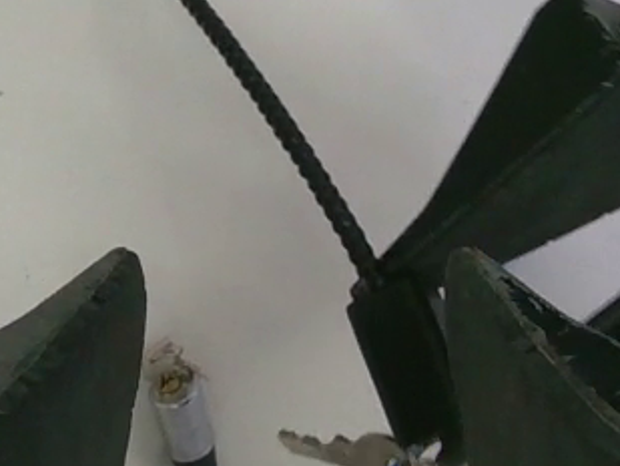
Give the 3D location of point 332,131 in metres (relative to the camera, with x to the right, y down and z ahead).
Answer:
(0.013, -0.063, 0.529)

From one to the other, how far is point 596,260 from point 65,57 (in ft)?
1.770

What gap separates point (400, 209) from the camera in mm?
623

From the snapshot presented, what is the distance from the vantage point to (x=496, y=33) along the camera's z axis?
72.4cm

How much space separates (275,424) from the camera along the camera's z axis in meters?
0.525

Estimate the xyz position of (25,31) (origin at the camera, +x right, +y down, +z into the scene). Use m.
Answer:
(-0.110, -0.078, 0.326)

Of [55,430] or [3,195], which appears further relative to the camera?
[3,195]

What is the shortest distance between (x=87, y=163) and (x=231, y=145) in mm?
99

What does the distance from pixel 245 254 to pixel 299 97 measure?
3.75 inches

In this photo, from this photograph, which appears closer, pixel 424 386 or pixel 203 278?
pixel 424 386

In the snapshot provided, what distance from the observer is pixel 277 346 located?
51.4 centimetres

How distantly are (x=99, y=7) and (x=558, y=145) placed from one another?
24.7 cm

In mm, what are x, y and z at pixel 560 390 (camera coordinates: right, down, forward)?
(24, 15, 84)

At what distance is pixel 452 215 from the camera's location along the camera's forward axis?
0.578ft

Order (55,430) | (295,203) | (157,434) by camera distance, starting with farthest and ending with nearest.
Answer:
(295,203) → (157,434) → (55,430)

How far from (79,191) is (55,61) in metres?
0.057

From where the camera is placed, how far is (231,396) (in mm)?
482

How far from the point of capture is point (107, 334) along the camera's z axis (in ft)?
0.390

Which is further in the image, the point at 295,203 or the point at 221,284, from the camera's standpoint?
the point at 295,203

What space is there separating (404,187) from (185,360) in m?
0.256

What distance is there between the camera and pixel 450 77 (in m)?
0.660

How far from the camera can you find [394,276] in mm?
182

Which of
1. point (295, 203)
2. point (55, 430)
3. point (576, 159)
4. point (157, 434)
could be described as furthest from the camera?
point (295, 203)
